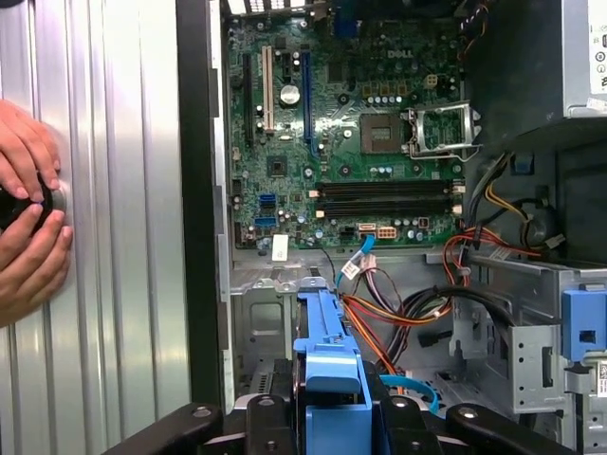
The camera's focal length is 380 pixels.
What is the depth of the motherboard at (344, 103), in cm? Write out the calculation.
Physical size ≈ 23.2 cm
Edge pixels: (343, 24), (347, 247)
Apparent size = √((347 - 343)² + (247 - 24)²) = 223 px
Distance from the camera = focal length × physical size / apparent size = 380 × 23.2 / 223 = 39.5 cm
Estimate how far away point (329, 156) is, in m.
0.393
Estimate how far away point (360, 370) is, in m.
0.127
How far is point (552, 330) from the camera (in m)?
0.255
